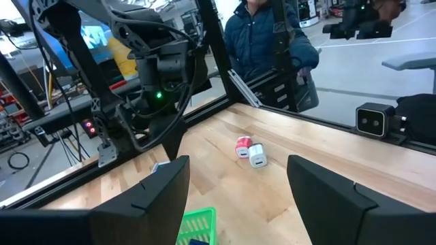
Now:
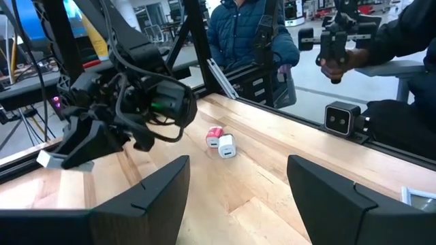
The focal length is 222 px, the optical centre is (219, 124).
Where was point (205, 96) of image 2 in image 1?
[228, 106]
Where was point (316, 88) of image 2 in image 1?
[338, 87]
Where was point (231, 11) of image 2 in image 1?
[245, 21]
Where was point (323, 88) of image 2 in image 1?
[347, 86]
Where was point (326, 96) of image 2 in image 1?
[350, 95]
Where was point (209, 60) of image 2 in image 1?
[230, 71]
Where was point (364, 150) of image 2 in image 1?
[403, 151]
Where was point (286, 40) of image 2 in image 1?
[303, 43]
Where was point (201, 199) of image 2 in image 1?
[238, 209]
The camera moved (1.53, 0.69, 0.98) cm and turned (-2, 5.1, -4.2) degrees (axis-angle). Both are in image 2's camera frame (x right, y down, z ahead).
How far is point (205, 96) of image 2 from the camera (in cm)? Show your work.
In image 1: (228, 106)
Lens distortion: small
Without the rotation = (228, 106) rotated by (2, -5.1, 4.2) degrees = (210, 98)
Parallax in x = 210 - 205 = 5 px, too small to triangulate
Depth ≈ 68.9 cm
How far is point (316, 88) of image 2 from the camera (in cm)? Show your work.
In image 1: (338, 87)
Lens distortion: small
Without the rotation = (338, 87) rotated by (2, -5.1, 4.2) degrees = (317, 89)
Parallax in x = 317 - 316 = 1 px, too small to triangulate
Depth ≈ 238.0 cm
